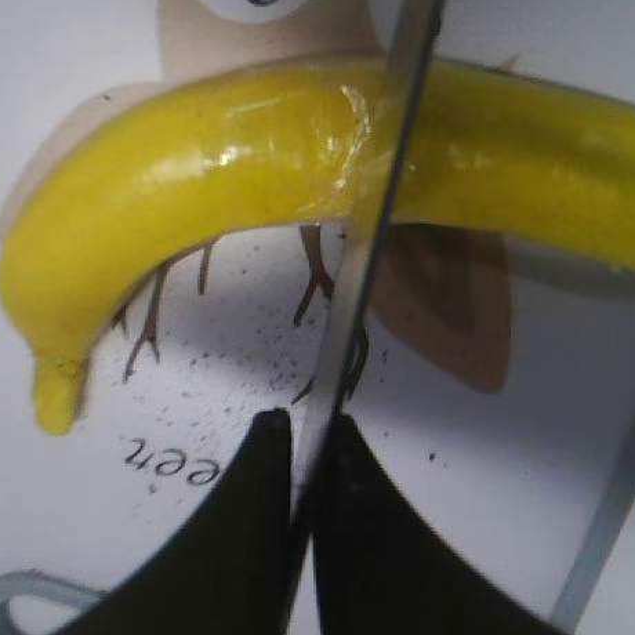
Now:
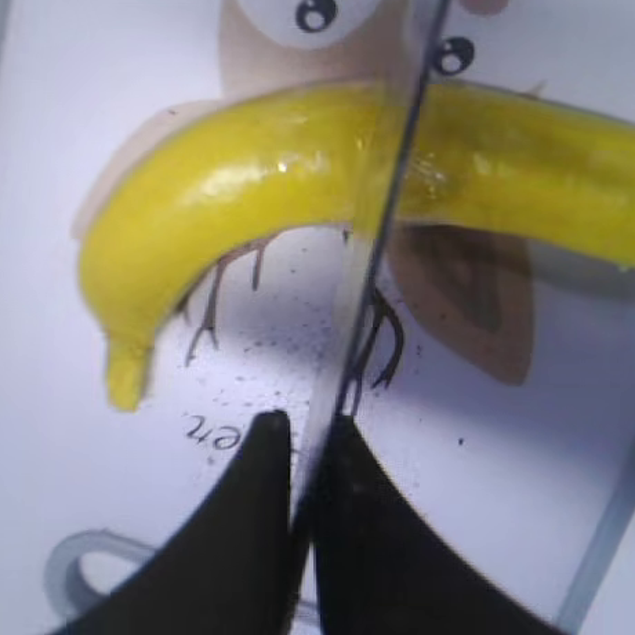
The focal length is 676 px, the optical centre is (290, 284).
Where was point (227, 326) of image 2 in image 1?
[170, 336]
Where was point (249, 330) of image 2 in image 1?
[195, 340]
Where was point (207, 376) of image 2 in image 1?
[148, 393]
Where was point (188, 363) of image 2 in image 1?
[126, 379]
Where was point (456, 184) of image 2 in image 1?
[429, 177]
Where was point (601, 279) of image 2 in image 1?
[582, 276]
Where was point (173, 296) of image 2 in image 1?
[110, 305]
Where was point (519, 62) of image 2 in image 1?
[494, 36]
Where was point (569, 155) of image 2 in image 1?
[554, 141]
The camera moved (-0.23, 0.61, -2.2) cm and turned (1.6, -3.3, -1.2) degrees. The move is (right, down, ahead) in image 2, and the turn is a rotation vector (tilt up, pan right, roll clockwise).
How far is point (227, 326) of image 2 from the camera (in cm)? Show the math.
Same point in image 1: (170, 336)
Lens distortion: small
Corrected for the turn = (170, 336) rotated by (-1.6, 3.3, 1.2) degrees = (208, 352)
Shift in y = 352 - 326 = 26 px
Pixels from centre = 352 - 284 = 68 px
Depth = (focal length * move down - pixels from centre * move ahead) / shift = (676 * 0.61 - 68 * (-2.2)) / 26 = (412.36 - (-149.6)) / 26 = 561.96 / 26 = 21.6 cm
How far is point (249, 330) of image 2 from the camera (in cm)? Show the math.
Same point in image 1: (195, 340)
Lens distortion: small
Corrected for the turn = (195, 340) rotated by (-1.6, 3.3, 1.2) degrees = (233, 357)
Shift in y = 357 - 330 = 27 px
Pixels from centre = 357 - 284 = 73 px
Depth = (focal length * move down - pixels from centre * move ahead) / shift = (676 * 0.61 - 73 * (-2.2)) / 27 = (412.36 - (-160.6)) / 27 = 572.96 / 27 = 21.2 cm
